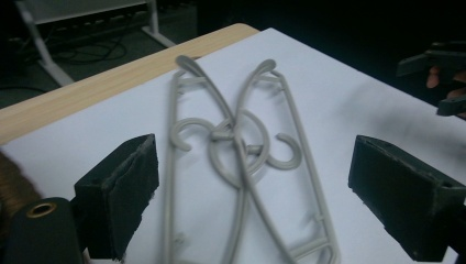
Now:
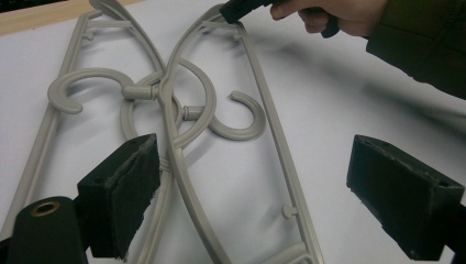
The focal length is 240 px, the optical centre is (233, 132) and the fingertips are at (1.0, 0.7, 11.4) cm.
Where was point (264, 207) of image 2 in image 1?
[302, 214]
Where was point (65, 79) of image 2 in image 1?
[177, 127]
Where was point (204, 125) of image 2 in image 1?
[264, 160]
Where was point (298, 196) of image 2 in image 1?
[324, 207]
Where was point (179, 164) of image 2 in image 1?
[252, 185]
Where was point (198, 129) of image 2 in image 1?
[260, 162]
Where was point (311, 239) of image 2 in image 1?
[331, 234]
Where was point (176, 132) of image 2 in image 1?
[247, 164]
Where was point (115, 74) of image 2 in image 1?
[204, 122]
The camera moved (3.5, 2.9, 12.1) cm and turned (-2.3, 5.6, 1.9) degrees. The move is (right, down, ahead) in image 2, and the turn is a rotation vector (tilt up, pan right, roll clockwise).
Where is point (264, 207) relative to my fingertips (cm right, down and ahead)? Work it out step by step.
Match in image 1: (302, 214)
Lens distortion: small
Corrected for the turn = (302, 214) rotated by (2.3, -5.6, -1.9) degrees = (279, 200)
Shift in x = 279 - 264 = 15 px
Pixels from centre = 279 - 233 = 46 px
Depth = (focal length × move right - pixels from centre × move ahead) / shift = (240 × 3.5 - 46 × 12.1) / 15 = (840 - 556.6) / 15 = 283.4 / 15 = 18.9 cm
Right of the camera = (x - centre x) × depth / focal length = (264 - 233) × 18.9 / 240 = 2.4 cm
Down from the camera = (y - centre y) × depth / focal length = (207 - 132) × 18.9 / 240 = 5.9 cm
From the fingertips = (right, down, depth) - fingertips = (2.4, 5.9, 18.9) - (1.0, 0.7, 11.4) = (1.4, 5.2, 7.5) cm
Between the fingers? no
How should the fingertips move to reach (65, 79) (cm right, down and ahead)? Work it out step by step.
Match in image 1: (177, 127)
Lens distortion: small
Corrected for the turn = (177, 127) rotated by (2.3, -5.6, -1.9) degrees = (151, 119)
Shift in x = 151 - 65 = 86 px
Pixels from centre = 151 - 233 = -82 px
Depth = (focal length × move right - pixels from centre × move ahead) / shift = (240 × 3.5 - (-82) × 12.1) / 86 = (840 - (-992.2)) / 86 = 1832.2 / 86 = 21.3 cm
Right of the camera ≈ -15.1 cm
Down from the camera ≈ -4.7 cm
From the fingertips = (right, down, depth) - fingertips = (-15.1, -4.7, 21.3) - (1.0, 0.7, 11.4) = (-16.1, -5.4, 9.9) cm
Between the fingers? no
